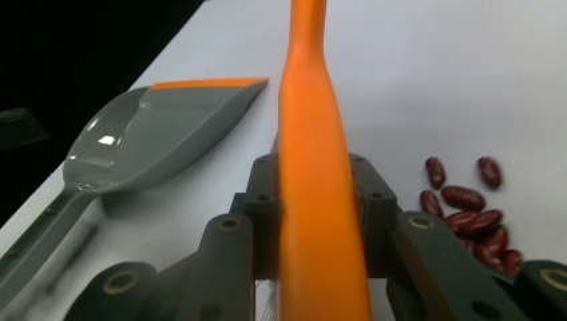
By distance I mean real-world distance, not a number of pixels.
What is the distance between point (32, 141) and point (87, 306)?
0.208 metres

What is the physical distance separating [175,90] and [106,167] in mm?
103

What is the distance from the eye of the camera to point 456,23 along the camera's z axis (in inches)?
7.46

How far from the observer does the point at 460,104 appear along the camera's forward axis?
15.5 centimetres

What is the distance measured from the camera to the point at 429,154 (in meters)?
0.147

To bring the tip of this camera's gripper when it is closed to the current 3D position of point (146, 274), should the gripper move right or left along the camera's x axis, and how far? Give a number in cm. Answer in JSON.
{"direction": "left", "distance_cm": 3.6}

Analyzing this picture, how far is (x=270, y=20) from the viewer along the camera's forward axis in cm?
31.8

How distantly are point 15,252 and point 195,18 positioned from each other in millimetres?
372

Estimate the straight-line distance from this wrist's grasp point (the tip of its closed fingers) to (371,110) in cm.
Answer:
9.0

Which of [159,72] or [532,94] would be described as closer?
[532,94]

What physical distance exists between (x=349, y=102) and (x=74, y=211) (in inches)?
8.38

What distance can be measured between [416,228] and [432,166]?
8.6cm

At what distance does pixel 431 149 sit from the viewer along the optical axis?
14.8 centimetres

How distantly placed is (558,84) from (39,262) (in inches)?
12.79

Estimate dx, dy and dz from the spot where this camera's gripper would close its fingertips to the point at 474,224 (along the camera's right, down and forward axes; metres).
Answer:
(0.070, 0.020, 0.006)

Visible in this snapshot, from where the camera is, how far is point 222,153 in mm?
223

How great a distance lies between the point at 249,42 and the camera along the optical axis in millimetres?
311

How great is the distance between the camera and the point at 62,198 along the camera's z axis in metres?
0.217

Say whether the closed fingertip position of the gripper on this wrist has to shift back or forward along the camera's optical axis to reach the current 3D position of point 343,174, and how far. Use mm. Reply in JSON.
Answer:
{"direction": "back", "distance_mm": 30}

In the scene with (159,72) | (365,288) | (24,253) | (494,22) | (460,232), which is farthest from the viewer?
(159,72)

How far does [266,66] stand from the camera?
0.875 ft

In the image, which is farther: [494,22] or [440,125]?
[494,22]

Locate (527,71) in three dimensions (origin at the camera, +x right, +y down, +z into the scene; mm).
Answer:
(126, -45, 148)

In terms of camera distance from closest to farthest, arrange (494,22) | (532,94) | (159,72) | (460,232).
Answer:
(460,232) → (532,94) → (494,22) → (159,72)

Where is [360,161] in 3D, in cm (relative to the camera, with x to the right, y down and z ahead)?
(2.6, 0.0, 9.8)

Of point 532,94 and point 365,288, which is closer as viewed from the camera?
point 365,288

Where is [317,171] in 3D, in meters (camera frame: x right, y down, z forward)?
(0.010, 0.003, 0.081)
